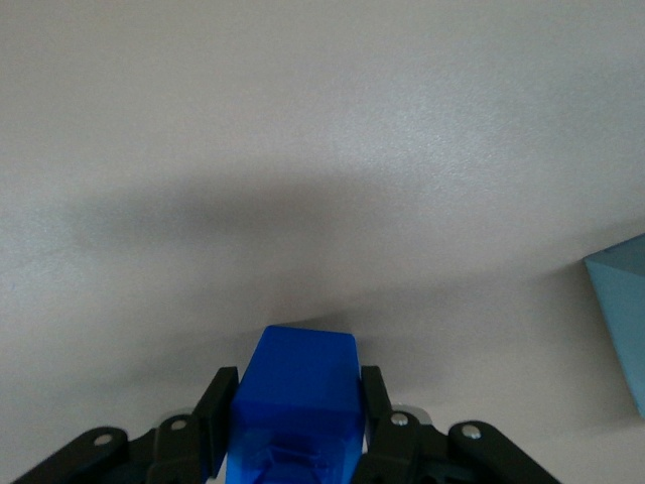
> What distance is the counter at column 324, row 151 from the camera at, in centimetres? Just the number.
18.0
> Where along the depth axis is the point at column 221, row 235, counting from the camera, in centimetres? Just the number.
18.6
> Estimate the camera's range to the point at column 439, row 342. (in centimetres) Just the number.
19.3
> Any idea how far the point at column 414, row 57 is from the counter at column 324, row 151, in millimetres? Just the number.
58
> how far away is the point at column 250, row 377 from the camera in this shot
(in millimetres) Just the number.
140
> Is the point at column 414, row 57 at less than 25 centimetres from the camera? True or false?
True.
